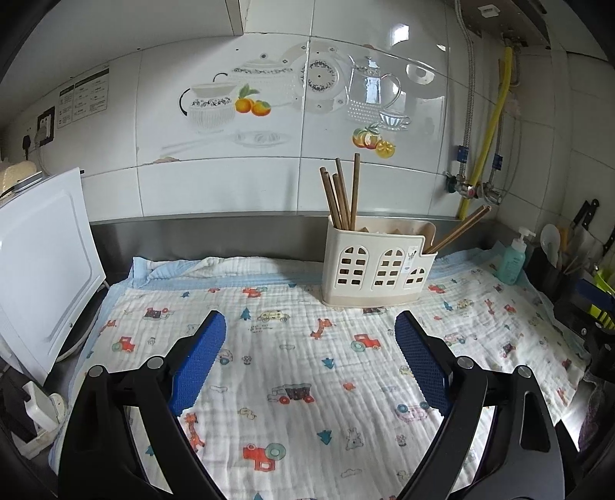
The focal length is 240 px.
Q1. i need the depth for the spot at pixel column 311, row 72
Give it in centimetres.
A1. 34.8 centimetres

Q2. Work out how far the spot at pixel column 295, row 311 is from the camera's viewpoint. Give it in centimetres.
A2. 38.0 centimetres

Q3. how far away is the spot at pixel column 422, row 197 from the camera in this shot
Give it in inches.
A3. 20.4 inches

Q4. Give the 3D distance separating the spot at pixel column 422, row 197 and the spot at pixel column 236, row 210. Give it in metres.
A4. 0.424 metres

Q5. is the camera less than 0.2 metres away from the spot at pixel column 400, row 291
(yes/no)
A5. no

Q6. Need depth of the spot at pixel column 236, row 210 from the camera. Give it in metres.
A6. 0.448 metres

